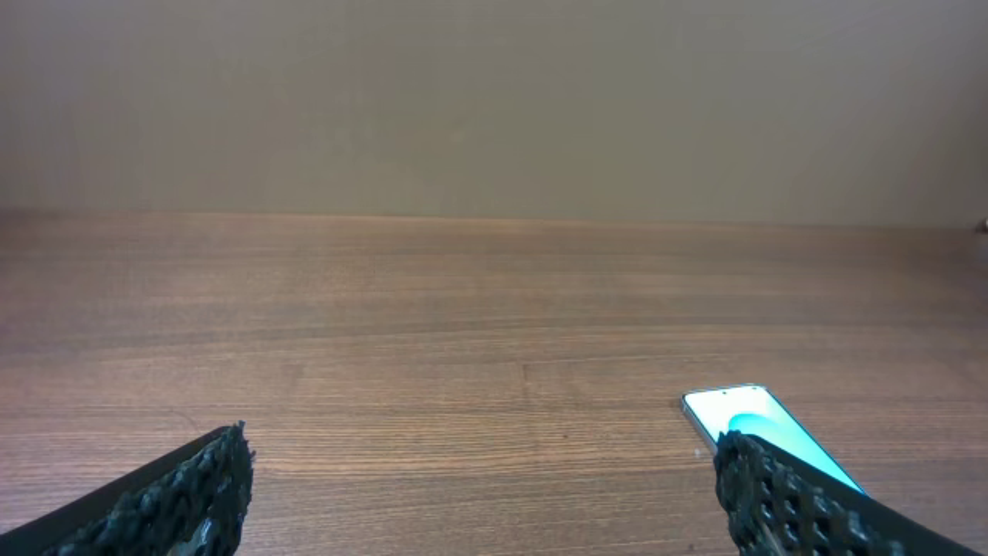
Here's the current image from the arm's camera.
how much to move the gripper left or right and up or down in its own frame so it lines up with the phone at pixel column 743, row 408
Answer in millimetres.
176 mm right and 164 mm down

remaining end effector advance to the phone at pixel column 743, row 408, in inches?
8.1 in

